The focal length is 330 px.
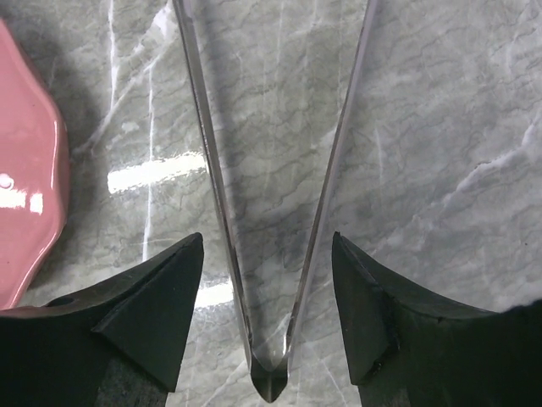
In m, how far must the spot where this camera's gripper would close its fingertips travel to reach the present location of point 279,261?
0.038

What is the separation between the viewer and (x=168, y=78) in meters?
0.173

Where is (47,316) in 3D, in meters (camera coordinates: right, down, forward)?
(-0.040, 0.020, 0.057)

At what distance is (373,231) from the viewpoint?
0.182 meters

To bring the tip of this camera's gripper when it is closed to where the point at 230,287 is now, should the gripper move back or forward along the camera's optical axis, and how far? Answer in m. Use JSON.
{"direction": "forward", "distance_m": 0.036}

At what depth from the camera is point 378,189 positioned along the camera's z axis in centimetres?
18.0

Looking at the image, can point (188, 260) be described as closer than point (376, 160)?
Yes

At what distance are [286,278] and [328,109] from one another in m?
0.094

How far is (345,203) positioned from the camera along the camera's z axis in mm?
181

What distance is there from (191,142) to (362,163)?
9.2 cm

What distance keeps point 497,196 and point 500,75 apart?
0.064 metres

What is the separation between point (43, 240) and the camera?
16.3cm

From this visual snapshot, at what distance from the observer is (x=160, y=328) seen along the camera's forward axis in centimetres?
9.8

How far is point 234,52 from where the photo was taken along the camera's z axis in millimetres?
172

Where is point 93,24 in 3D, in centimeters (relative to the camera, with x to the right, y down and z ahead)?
(-9.5, -9.2, 17.0)

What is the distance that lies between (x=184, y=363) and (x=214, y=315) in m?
0.034

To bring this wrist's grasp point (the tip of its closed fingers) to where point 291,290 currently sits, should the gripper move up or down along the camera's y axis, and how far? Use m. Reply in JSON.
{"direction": "down", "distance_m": 0.031}

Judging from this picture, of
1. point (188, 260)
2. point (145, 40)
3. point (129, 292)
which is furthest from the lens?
point (145, 40)

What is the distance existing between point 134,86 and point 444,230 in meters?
0.184

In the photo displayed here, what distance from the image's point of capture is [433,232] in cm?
18.2

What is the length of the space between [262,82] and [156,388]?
5.62 inches

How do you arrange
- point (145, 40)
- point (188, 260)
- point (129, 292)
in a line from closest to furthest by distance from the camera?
point (129, 292) < point (188, 260) < point (145, 40)

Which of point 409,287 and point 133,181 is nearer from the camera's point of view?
point 409,287

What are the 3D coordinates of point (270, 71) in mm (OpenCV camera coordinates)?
(-4, -68, 173)

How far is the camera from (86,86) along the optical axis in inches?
6.85

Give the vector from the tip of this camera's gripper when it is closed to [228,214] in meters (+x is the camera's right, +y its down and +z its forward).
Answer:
(-0.021, -0.011, 0.031)

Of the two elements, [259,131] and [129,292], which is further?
[259,131]
